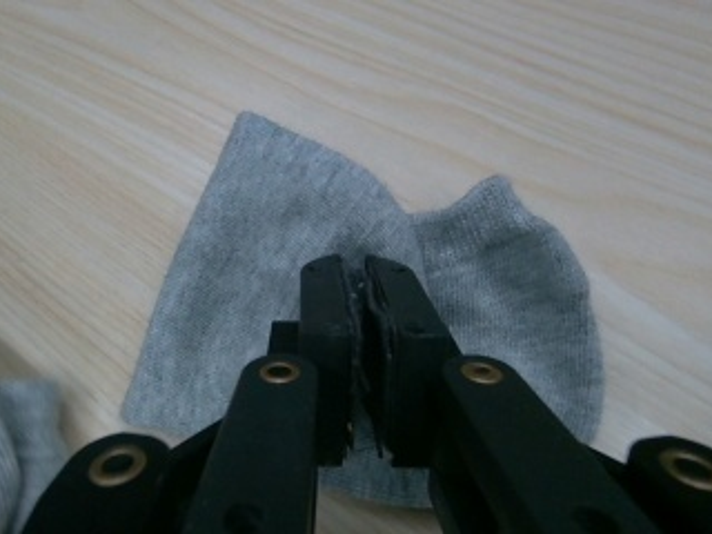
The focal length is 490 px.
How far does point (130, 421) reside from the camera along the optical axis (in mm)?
92

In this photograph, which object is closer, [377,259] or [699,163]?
[377,259]

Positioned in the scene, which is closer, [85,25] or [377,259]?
[377,259]

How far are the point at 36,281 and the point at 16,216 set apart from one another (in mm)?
24

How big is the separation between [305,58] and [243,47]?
0.023 metres

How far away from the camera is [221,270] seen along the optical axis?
3.83 inches

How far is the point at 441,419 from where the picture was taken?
69 mm

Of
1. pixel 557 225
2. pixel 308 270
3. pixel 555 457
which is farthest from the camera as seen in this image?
pixel 557 225

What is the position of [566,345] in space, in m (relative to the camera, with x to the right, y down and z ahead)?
(0.040, 0.015, 0.098)

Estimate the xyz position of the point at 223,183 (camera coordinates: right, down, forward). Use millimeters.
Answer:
(-30, -19, 108)

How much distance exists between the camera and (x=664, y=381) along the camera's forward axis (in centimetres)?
11.7

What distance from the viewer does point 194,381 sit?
92 mm

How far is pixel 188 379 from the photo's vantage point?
9.2 centimetres

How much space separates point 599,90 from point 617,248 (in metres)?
0.058

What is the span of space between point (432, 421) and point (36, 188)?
0.135m

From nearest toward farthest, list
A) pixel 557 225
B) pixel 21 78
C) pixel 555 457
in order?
pixel 555 457 < pixel 557 225 < pixel 21 78

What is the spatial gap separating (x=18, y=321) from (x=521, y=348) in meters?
0.123

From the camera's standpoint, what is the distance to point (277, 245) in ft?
0.324

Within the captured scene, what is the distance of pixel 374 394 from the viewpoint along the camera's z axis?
0.252 feet

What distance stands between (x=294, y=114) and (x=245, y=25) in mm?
48

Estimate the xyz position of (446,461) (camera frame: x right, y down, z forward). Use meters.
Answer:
(0.012, 0.027, 0.068)

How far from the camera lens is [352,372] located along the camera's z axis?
0.244ft

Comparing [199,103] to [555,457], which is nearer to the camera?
[555,457]
